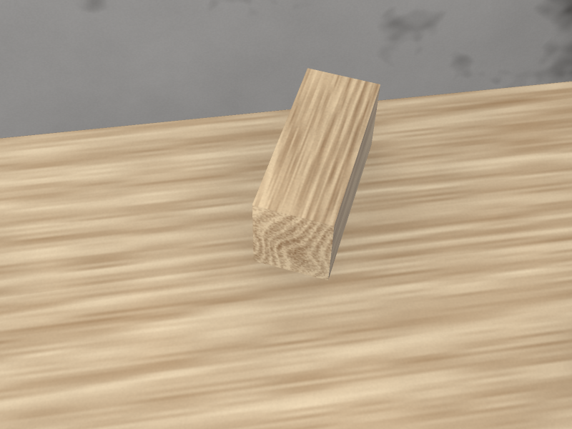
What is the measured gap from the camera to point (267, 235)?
0.252 m

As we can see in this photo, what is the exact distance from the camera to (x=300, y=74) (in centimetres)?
36.2

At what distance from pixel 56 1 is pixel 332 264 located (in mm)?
143

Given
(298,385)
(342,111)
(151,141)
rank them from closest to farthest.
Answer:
(298,385)
(342,111)
(151,141)

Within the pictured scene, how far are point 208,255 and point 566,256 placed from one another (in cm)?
11.1

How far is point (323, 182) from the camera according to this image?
9.73 inches

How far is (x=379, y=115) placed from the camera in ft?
0.990

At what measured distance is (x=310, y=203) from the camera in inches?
9.55

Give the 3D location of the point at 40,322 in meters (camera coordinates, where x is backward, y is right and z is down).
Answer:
(-0.251, -0.071, 0.031)

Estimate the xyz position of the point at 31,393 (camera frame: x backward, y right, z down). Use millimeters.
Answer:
(-238, -70, 49)

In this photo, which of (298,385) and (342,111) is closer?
(298,385)

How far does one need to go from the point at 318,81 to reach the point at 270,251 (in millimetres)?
56

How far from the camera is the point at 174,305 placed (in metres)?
0.255

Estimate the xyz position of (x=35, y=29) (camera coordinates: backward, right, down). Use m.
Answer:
(-0.323, -0.093, -0.069)

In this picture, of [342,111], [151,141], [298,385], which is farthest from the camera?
[151,141]

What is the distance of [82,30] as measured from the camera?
326 millimetres

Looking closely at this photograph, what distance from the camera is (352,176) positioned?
25.7 centimetres

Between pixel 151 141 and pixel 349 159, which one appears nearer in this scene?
pixel 349 159

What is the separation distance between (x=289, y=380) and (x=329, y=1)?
158 millimetres

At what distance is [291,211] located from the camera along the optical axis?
0.790 ft

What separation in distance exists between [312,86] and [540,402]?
11.5 centimetres

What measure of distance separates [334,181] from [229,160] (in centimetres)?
5.3
